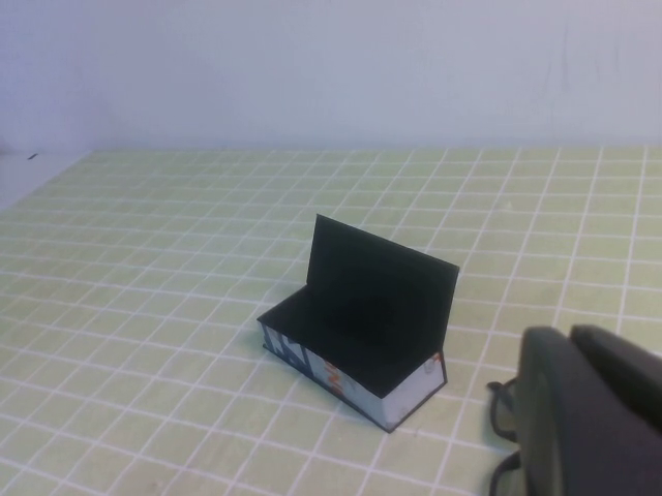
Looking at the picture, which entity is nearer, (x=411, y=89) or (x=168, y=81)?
(x=411, y=89)

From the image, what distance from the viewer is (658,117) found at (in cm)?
74.3

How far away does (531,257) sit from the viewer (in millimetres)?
640

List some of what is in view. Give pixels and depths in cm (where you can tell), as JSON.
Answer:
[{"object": "glasses", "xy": [499, 408]}, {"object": "case", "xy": [362, 320], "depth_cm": 53.4}]

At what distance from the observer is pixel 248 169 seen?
1013 mm

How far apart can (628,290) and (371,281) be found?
0.767 ft

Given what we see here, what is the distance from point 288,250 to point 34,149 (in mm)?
786

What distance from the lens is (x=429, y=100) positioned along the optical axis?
85.9 cm

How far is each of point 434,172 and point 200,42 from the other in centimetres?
41.5

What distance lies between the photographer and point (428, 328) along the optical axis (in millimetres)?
494

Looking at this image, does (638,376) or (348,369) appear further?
(348,369)

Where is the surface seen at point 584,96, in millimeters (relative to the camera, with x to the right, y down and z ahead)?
(309, -199, 763)

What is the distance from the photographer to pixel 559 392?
3.58 inches

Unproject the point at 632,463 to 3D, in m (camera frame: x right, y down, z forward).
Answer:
(0.034, 0.023, 0.072)

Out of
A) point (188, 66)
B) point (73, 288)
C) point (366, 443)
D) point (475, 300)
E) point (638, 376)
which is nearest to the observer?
point (638, 376)

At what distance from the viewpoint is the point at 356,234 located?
53.9 cm

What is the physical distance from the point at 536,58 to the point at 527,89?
0.136 ft

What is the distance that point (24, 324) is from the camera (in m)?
0.778
